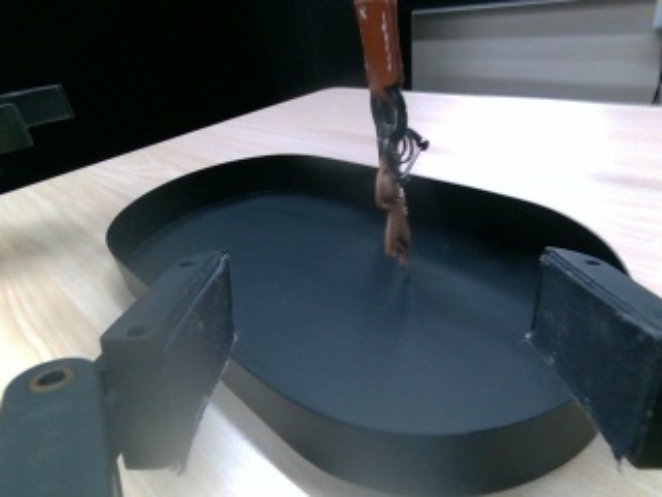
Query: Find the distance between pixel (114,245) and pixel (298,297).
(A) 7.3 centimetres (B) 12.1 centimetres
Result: B
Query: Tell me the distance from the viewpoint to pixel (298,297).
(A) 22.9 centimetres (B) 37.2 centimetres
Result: A
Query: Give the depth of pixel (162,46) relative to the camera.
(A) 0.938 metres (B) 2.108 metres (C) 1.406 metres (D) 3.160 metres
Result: A
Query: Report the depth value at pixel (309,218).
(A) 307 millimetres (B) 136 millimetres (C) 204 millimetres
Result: A
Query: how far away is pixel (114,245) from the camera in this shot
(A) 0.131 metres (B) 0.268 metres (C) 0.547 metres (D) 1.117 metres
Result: B
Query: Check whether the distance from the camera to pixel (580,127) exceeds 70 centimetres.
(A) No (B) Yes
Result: A
